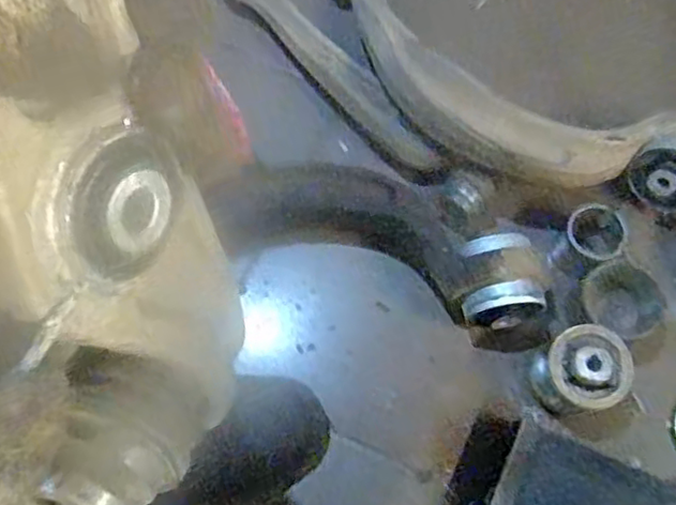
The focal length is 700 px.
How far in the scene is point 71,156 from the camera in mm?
172

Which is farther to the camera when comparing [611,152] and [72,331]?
[611,152]

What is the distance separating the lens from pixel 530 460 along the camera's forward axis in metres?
0.626

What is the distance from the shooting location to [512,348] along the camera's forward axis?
66.2 centimetres

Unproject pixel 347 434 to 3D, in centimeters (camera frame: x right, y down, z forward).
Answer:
(0.9, 17.2, 66.0)

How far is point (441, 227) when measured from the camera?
685 millimetres

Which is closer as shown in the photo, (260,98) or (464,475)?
(464,475)

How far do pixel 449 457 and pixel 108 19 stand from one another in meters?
0.548

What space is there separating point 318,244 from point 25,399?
0.549 m

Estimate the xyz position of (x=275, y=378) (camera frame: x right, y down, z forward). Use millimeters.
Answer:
(-60, 121, 677)

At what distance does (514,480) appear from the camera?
62.0 centimetres

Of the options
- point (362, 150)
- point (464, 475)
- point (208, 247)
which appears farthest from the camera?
point (362, 150)

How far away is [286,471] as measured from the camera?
0.654 meters

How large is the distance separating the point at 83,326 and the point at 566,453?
1.758 ft

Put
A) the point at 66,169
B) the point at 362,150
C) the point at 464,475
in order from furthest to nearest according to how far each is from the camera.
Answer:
the point at 362,150
the point at 464,475
the point at 66,169

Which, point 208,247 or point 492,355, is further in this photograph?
point 492,355

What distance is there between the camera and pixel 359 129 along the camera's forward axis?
0.743 meters

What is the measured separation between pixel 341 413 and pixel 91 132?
1.730 feet

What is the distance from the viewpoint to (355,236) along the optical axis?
0.706 m

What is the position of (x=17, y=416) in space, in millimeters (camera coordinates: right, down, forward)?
(-74, 38, 164)

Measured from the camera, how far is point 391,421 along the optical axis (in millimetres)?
660

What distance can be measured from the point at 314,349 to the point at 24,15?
0.568 metres

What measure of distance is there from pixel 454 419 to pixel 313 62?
40.7 cm
